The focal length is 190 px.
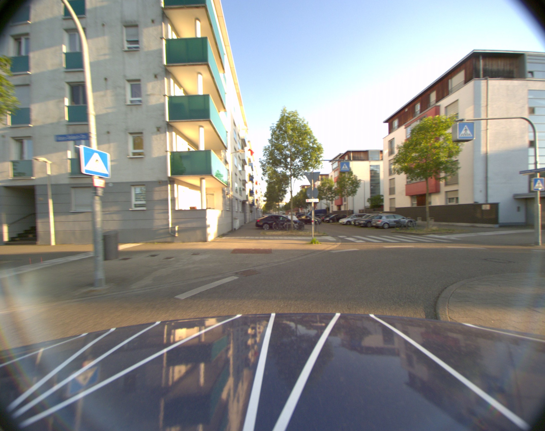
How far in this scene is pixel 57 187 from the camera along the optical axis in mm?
10355

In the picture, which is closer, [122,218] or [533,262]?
[533,262]

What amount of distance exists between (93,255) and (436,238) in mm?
19462

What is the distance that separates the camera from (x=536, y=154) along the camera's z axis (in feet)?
57.5

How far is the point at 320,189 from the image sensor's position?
129ft

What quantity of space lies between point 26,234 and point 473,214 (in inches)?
1277

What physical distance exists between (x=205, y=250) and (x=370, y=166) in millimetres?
42622

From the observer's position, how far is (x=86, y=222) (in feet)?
34.1

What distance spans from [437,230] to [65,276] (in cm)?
2066

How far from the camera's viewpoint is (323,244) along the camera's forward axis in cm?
1088

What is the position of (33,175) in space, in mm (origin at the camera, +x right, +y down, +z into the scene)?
(-13020, -2282, 10364)

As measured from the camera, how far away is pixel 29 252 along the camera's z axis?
905 cm

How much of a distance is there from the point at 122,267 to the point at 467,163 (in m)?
25.3

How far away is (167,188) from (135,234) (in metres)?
3.05

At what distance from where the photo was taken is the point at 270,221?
1841 centimetres

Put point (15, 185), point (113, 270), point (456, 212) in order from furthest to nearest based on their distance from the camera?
point (456, 212), point (15, 185), point (113, 270)

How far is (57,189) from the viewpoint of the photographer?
1038cm

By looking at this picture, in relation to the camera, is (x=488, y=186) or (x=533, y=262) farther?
(x=488, y=186)

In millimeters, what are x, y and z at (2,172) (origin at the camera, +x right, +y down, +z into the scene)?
(-14725, -2437, 10412)

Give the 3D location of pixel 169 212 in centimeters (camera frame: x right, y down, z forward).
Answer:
(-556, -30, 1020)

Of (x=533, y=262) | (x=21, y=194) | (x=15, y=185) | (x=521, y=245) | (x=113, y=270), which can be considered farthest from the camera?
(x=21, y=194)

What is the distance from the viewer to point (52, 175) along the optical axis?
10365 mm

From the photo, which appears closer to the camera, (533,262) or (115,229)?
(533,262)
